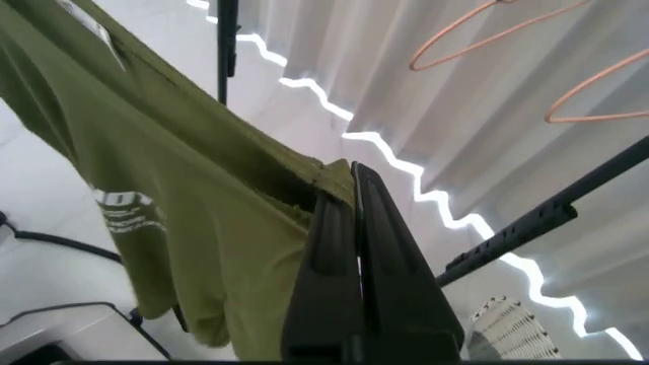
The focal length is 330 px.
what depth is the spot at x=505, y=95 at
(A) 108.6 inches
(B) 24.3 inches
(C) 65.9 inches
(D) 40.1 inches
D
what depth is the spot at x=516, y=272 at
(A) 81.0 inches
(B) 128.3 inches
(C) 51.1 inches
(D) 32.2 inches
C
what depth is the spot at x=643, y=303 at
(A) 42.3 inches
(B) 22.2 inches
A
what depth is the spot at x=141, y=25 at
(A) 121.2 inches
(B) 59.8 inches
B
